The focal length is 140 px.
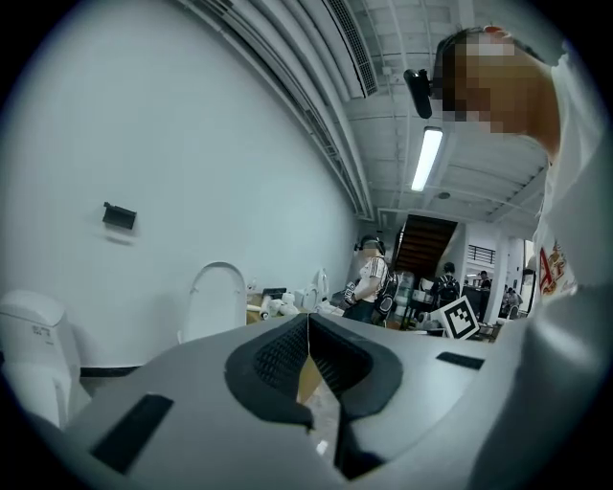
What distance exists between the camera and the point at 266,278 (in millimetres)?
1348

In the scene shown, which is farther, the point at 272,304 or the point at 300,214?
the point at 300,214

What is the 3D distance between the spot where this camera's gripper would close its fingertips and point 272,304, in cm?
110.2

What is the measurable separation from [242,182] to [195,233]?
492mm

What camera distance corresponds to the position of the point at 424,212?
2465 mm

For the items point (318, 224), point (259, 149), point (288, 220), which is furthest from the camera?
point (318, 224)

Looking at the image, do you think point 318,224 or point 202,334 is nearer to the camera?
point 202,334

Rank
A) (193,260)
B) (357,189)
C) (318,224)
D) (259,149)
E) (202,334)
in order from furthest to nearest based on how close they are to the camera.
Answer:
(357,189) > (318,224) > (259,149) > (193,260) > (202,334)

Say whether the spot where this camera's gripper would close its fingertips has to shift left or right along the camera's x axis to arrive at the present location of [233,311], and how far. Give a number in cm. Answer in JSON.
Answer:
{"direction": "left", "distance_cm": 45.9}

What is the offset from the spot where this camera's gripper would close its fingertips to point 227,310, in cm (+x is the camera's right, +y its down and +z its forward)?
(-48.1, 34.3, 65.9)

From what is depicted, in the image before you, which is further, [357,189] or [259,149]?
[357,189]

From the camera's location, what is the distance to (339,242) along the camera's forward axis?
9.186 ft

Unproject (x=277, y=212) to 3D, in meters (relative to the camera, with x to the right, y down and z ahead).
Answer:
(-0.269, -0.306, 1.329)

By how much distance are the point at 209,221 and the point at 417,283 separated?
4.22 meters

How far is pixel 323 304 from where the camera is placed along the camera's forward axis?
6.675ft

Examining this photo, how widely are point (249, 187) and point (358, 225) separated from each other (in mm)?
3463

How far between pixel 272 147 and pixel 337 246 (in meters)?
2.07

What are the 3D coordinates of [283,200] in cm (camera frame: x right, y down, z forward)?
(-22.1, -43.7, 136.0)

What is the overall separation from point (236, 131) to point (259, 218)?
0.70m

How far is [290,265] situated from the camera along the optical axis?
5.379ft

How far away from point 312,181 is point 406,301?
308.2 centimetres

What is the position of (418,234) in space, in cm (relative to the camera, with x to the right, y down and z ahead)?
(281.5, -26.0, 308.8)

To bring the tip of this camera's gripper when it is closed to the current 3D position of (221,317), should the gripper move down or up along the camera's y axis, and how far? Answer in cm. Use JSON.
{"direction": "down", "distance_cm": 37.4}

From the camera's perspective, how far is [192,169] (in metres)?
0.67

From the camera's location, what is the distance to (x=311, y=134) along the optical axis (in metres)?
1.37

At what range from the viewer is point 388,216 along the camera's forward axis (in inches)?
126.19

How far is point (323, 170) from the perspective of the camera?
1.88 metres
